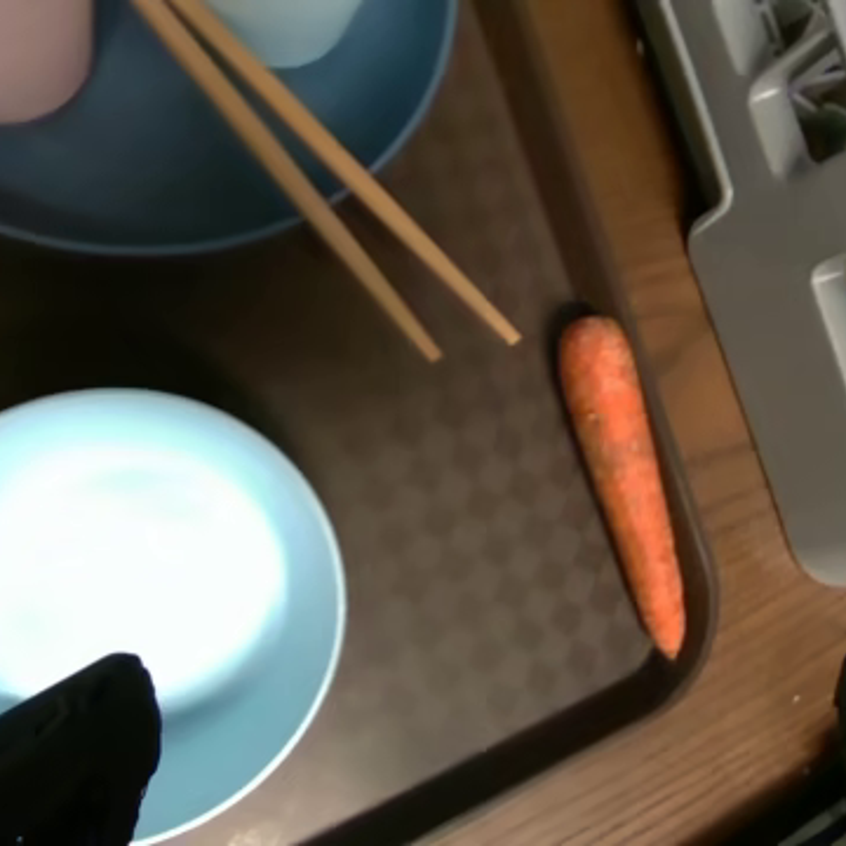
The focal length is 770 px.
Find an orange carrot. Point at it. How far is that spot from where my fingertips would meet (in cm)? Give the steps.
Where the fingertips would meet: at (484, 694), depth ≈ 9.5 cm
Orange carrot: at (598, 374), depth ≈ 27.8 cm
Forward = object depth − fingertip depth = 27.8 − 9.5 = 18.3 cm
Right of the fingertips ≈ 3.9 cm
Down from the fingertips ≈ -5.2 cm
Distance = √(forward² + right² + down²) = √(18.3² + 3.9² + (-5.2)²) = 19.4 cm
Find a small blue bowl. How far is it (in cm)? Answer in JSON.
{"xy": [128, 177], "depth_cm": 24.9}
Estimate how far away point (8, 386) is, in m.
0.23
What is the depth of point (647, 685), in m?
0.29
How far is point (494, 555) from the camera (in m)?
0.28
